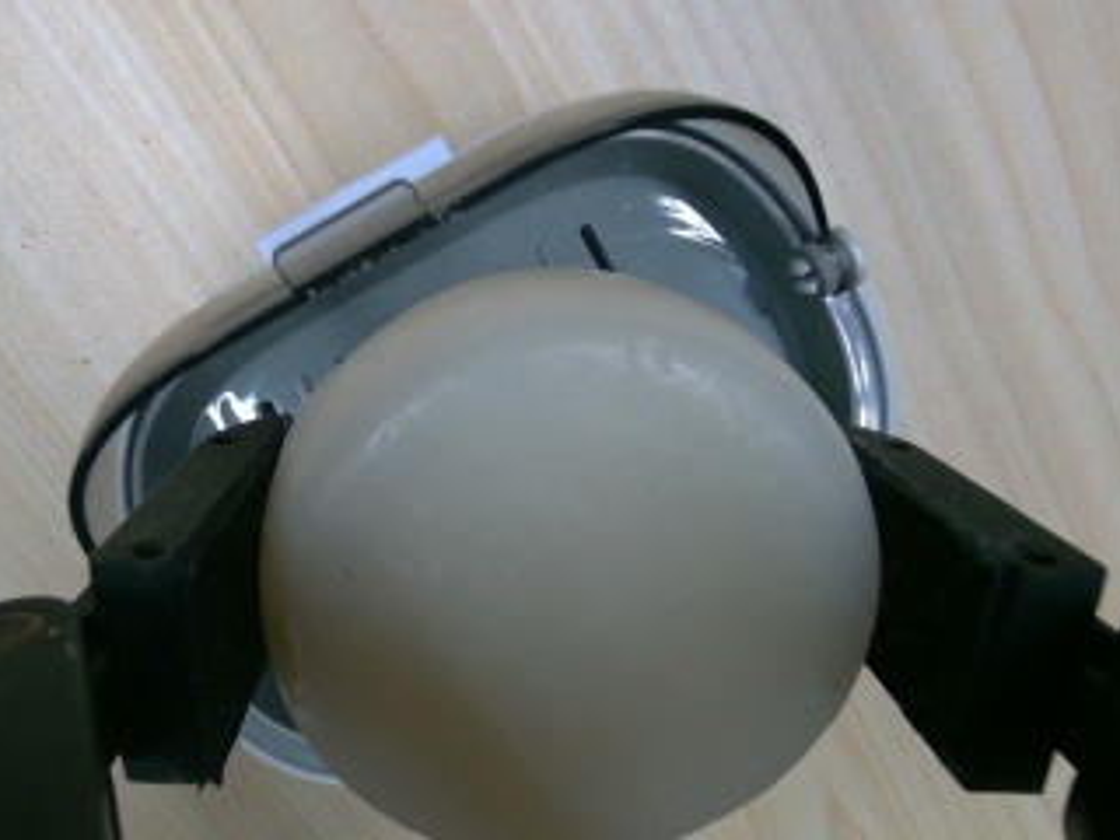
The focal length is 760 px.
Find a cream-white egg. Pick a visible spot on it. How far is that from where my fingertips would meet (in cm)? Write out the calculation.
Where the fingertips would meet: pixel (541, 463), depth ≈ 11.2 cm
Cream-white egg: pixel (565, 579), depth ≈ 7.4 cm
Ahead = object depth − fingertip depth = 7.4 − 11.2 = -3.8 cm
Right of the fingertips ≈ -0.1 cm
Down from the fingertips ≈ 0.9 cm
Total distance = √(ahead² + right² + down²) = √((-3.8)² + (-0.1)² + 0.9²) = 3.9 cm
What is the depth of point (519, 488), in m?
0.071
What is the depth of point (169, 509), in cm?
7.4
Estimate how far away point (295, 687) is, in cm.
8.0
